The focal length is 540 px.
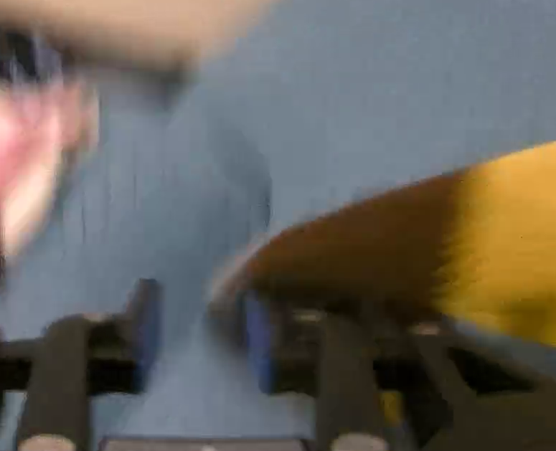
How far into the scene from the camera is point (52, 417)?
67 millimetres

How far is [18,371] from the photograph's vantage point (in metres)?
0.085

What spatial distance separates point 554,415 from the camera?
6.8cm

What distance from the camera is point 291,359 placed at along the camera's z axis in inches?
3.76

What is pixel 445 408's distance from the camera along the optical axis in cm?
7.4

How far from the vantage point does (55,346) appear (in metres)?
0.085

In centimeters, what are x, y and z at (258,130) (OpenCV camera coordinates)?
(-1.2, -6.1, 34.4)

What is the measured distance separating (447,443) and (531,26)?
1.125ft

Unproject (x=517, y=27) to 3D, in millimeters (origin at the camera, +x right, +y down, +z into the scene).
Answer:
(172, -132, 330)

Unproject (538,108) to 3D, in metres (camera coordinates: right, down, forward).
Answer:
(0.155, -0.064, 0.283)

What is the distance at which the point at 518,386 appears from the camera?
0.262ft

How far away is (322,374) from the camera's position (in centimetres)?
8.5

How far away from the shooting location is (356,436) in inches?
2.70
